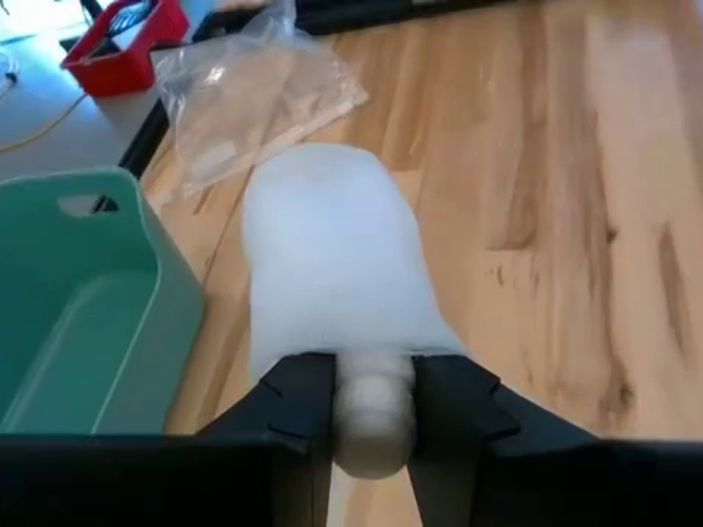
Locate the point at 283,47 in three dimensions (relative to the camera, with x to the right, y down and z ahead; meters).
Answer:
(-0.075, -0.236, 0.512)

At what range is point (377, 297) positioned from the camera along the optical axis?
3.99 inches

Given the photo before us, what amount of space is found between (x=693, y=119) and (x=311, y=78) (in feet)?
1.08

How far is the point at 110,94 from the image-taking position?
222.4 cm

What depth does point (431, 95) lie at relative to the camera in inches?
17.57

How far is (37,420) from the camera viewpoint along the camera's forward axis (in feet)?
1.16

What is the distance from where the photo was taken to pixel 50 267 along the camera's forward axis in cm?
39.0

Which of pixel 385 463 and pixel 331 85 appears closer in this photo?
pixel 385 463

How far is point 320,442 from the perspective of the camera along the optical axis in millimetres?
64

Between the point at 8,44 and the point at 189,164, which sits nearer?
the point at 189,164

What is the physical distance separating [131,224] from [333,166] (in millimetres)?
274

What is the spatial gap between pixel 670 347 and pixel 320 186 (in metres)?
0.24

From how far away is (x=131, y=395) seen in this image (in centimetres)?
27.7

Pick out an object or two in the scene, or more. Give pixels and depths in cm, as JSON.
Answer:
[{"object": "roll", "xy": [336, 264], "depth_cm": 10.8}]

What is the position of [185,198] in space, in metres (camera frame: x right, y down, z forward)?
(-0.166, -0.065, 0.461)

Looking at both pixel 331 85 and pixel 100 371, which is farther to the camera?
pixel 331 85

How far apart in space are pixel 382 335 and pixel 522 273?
25.1 cm

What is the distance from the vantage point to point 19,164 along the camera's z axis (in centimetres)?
214.1
